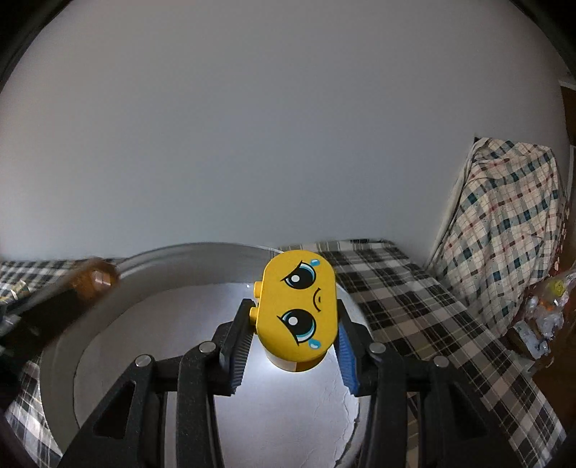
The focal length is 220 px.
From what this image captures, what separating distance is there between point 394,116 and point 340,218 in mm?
223

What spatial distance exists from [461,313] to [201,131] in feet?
1.517

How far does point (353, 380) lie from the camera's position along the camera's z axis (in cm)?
6.7

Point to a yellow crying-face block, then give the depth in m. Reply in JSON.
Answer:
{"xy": [299, 310], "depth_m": 0.100}

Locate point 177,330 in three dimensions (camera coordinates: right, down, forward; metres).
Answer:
(-0.117, 0.085, 0.196)

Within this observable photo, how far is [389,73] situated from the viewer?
0.904ft

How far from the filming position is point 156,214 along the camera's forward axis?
1.012 ft

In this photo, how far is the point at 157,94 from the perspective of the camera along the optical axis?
0.737 ft

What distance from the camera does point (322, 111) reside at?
29.6cm

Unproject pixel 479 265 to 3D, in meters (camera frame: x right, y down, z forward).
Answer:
(0.435, 0.041, 0.369)

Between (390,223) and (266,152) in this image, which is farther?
(390,223)

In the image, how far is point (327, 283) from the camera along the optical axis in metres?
0.111

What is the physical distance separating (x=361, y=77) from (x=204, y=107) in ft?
0.846

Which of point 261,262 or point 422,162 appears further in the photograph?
point 422,162

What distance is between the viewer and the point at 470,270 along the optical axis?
38.6 centimetres

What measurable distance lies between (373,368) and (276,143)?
0.316 metres

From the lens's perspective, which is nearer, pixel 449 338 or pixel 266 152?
pixel 449 338

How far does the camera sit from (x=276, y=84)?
0.262 m
